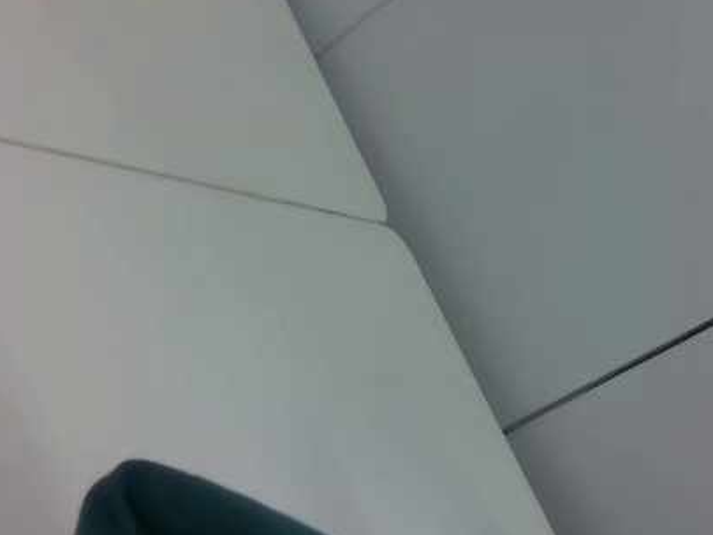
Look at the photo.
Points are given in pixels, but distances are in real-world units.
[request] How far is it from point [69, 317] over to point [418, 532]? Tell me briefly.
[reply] Just about 275 millimetres.
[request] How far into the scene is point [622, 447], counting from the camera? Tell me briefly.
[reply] 846 millimetres from the camera.
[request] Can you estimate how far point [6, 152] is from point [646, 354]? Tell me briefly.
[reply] 519 millimetres or so.
